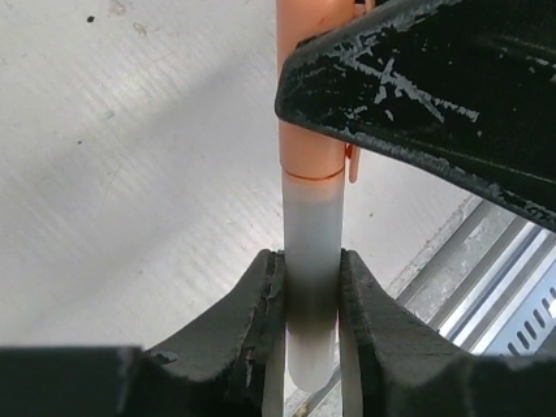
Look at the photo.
Comparing the point at (207, 166) and the point at (550, 218), the more distant object is the point at (207, 166).
The point at (531, 55) and the point at (29, 319) differ in depth, and the closer of them is the point at (531, 55).
Seen from the camera, the point at (397, 24) lies at a depth of 0.082 m.
The distance between the camera and the point at (430, 230) comes out to 0.302 m.
The distance between the lens and the point at (535, 335) is 0.345 m.
The distance from the point at (29, 319) to the point at (550, 218) is 0.213 m.
